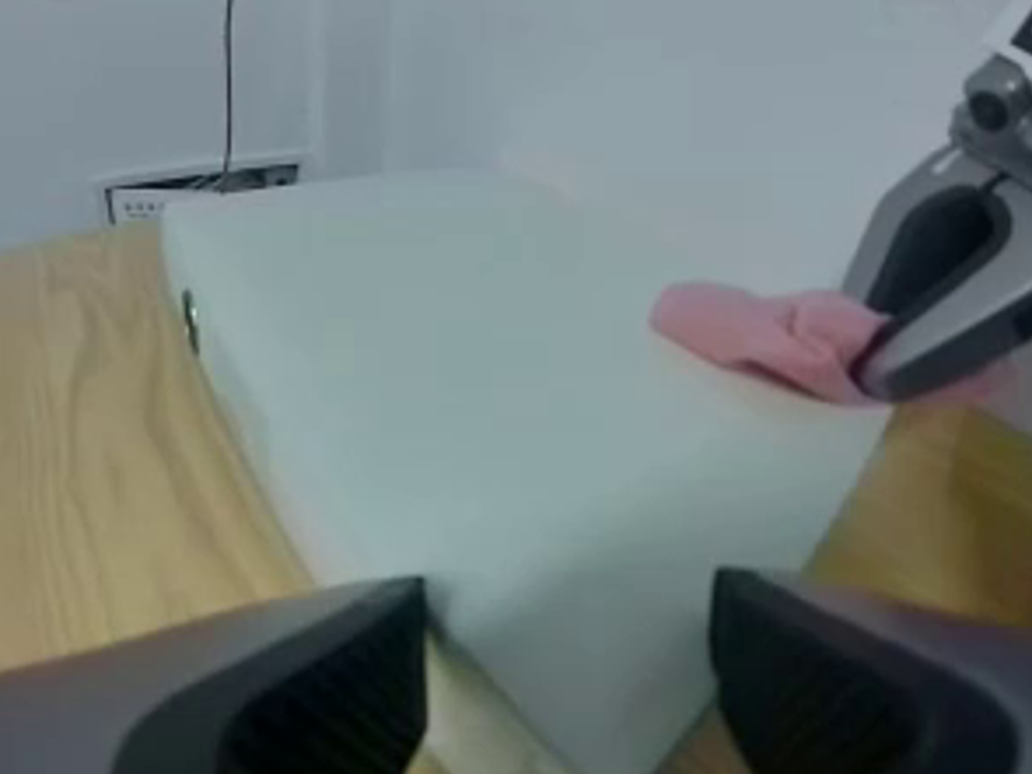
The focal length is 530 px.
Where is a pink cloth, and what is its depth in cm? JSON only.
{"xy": [802, 341], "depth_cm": 19.2}
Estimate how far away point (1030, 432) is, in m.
0.309
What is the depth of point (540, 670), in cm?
8.7
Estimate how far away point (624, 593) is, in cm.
10.1
